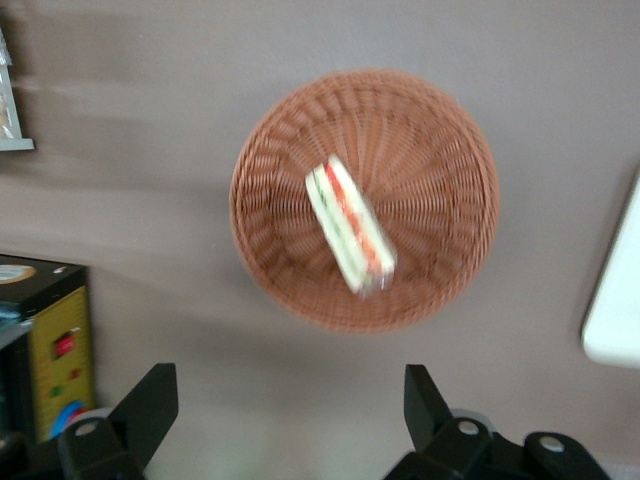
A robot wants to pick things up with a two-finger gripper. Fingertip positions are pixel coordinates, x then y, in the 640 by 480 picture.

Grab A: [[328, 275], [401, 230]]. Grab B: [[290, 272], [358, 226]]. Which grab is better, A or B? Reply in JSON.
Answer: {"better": "A", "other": "slips"}

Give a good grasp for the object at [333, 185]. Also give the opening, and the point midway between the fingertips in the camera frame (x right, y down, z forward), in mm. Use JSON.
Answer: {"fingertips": [[329, 272], [394, 225]], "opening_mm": 81, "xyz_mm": [38, 5, 388]}

